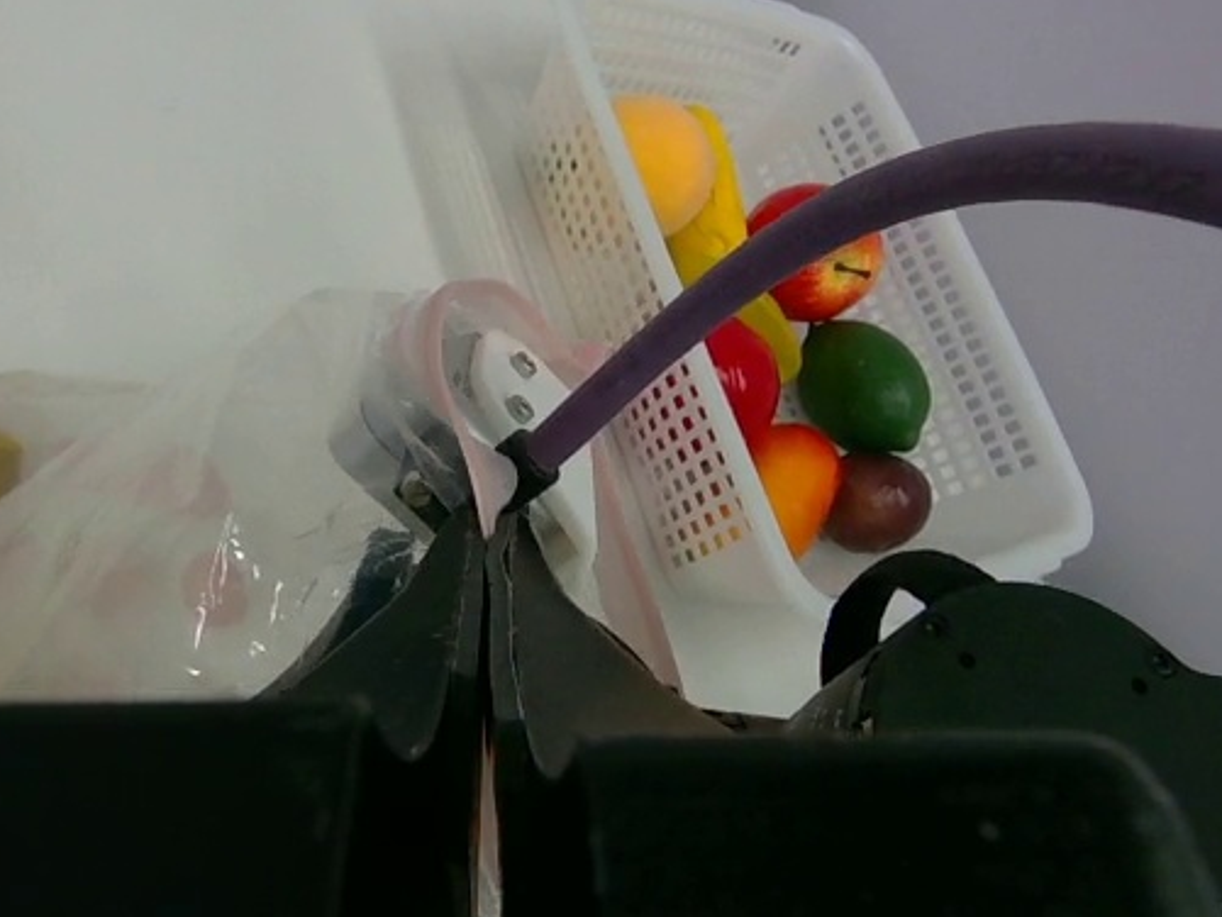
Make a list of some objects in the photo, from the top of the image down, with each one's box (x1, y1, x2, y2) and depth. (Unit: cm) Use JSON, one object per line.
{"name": "orange fruit", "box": [612, 95, 717, 237], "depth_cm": 48.8}
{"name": "yellow banana", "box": [668, 105, 746, 288], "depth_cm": 53.8}
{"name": "red apple", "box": [746, 183, 883, 322], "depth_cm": 54.5}
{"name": "green avocado", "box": [798, 319, 932, 454], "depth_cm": 53.0}

